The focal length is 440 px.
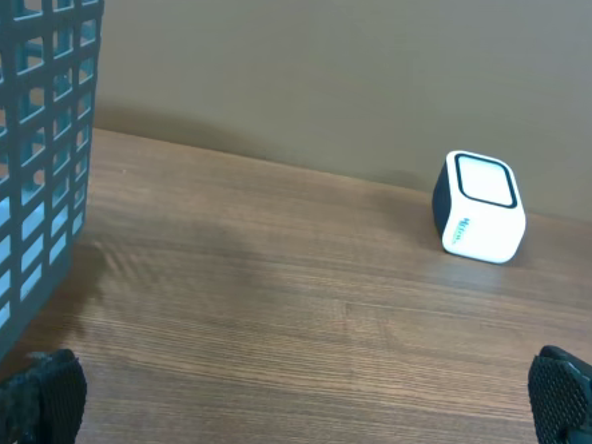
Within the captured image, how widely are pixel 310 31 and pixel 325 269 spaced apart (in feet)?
0.990

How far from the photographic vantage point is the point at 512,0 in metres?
0.505

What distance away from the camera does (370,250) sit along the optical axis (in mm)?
470

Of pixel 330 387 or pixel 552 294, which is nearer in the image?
pixel 330 387

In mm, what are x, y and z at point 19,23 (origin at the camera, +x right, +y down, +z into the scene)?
(-116, -83, 184)

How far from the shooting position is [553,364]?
0.277ft

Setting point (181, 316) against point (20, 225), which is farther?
point (181, 316)

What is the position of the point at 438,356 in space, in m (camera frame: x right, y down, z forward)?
(0.118, 0.111, 0.353)

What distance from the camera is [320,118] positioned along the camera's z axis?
0.590 metres

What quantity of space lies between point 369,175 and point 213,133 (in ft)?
0.756

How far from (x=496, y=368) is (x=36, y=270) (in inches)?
13.78

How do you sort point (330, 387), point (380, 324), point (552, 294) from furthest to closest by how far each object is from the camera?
point (552, 294) → point (380, 324) → point (330, 387)

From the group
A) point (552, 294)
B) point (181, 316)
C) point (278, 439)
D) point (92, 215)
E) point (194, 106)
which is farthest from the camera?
point (194, 106)

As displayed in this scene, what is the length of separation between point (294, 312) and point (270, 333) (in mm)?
34

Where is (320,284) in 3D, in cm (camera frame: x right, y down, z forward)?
(2.3, 5.8, 40.4)

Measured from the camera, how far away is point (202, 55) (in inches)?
21.74

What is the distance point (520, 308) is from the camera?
434 millimetres

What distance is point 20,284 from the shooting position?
0.833ft

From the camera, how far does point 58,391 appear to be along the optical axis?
8.5 centimetres

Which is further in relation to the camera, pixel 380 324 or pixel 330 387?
pixel 380 324

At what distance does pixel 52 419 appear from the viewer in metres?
0.084

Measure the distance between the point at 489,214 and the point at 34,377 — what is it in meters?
0.473

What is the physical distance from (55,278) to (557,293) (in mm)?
491
